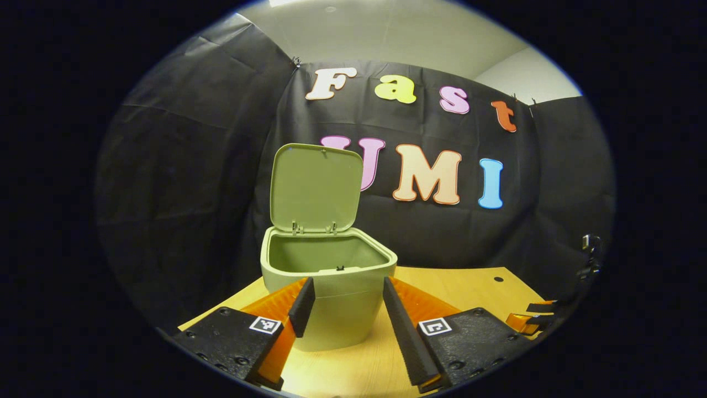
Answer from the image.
**Would the lid make it through a 10 cm-wide passage?
(1) No (2) Yes**
(1)

**Give the depth of the lid relative to the camera.
(1) 15.1 cm (2) 31.6 cm (3) 66.1 cm**
(2)

